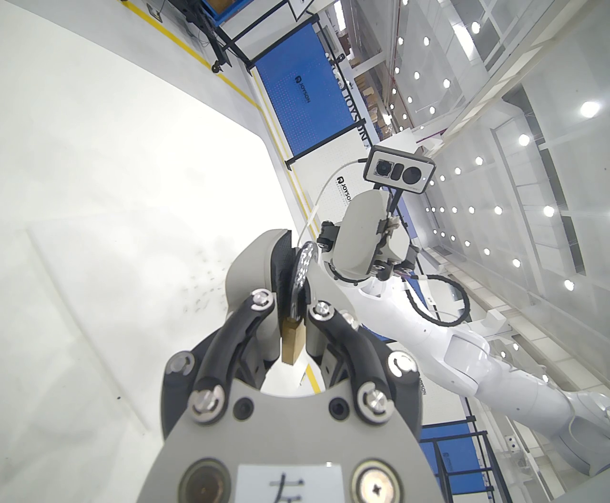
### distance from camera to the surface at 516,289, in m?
4.851 m.

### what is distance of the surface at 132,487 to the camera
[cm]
16.3 cm.

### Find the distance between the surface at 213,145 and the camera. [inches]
16.7 in.

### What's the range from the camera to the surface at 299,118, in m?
2.918 m.

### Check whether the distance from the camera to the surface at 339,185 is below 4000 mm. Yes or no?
Yes.

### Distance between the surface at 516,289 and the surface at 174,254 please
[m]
6.915 m.

